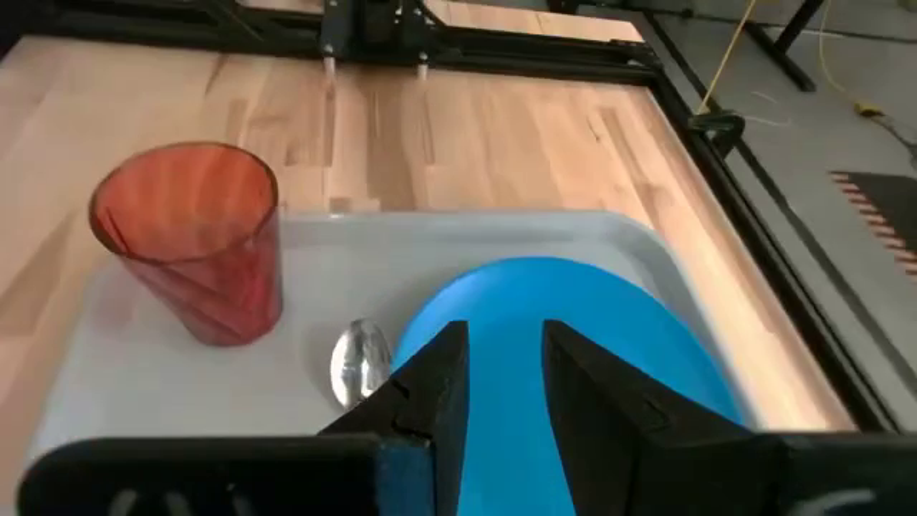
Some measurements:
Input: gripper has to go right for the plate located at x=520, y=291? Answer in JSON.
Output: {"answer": true}
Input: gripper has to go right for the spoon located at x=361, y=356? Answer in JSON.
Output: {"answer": false}
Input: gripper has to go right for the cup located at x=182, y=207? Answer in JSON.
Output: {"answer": false}
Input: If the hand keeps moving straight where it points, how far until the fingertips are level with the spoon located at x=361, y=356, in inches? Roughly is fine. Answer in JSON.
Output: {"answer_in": 7}
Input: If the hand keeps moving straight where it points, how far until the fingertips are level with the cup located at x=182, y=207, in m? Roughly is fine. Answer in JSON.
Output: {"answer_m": 0.17}
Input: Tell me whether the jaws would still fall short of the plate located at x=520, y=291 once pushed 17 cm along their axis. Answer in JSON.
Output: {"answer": true}
